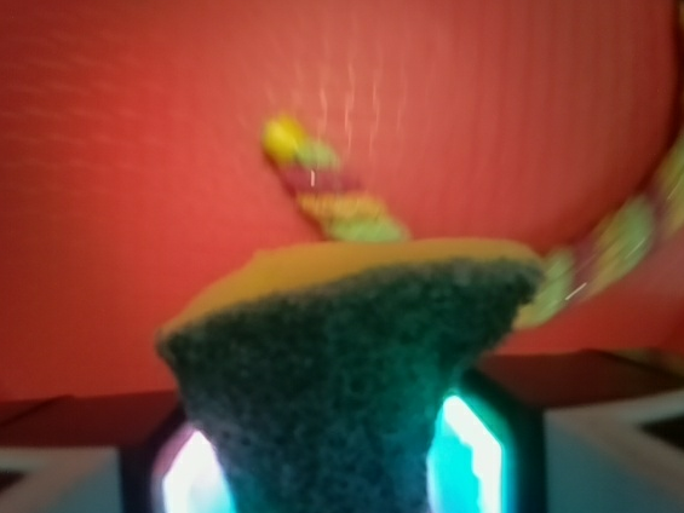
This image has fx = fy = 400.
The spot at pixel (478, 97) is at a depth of 12 cm.
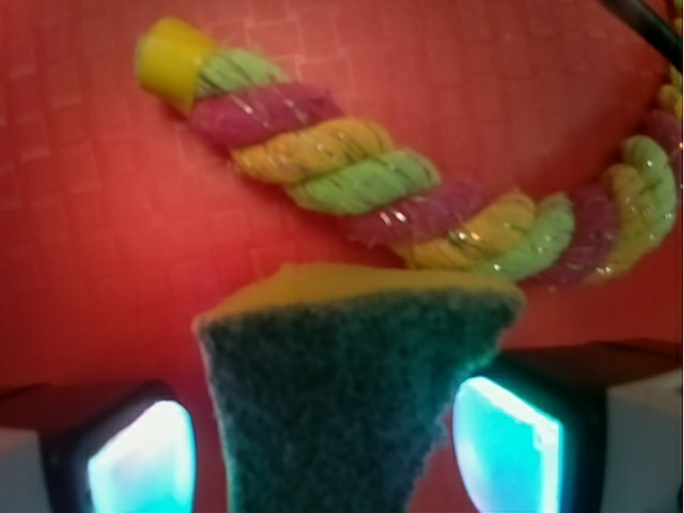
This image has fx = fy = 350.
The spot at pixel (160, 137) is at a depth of 6 cm.
